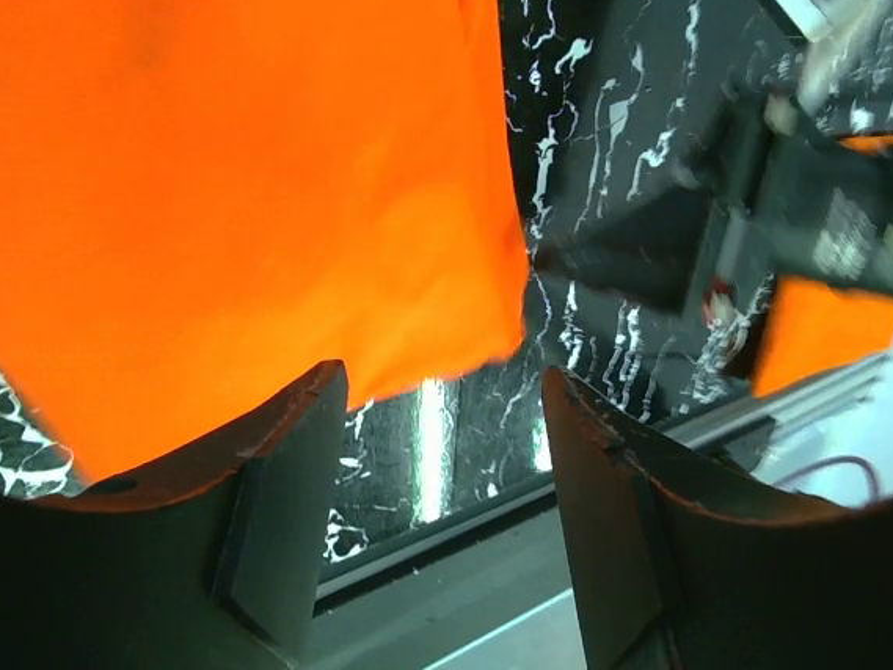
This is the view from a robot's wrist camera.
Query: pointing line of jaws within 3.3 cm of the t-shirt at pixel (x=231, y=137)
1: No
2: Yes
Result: 1
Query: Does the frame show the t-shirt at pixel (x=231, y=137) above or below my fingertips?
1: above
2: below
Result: 1
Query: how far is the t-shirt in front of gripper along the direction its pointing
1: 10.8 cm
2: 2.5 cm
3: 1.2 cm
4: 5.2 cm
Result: 1
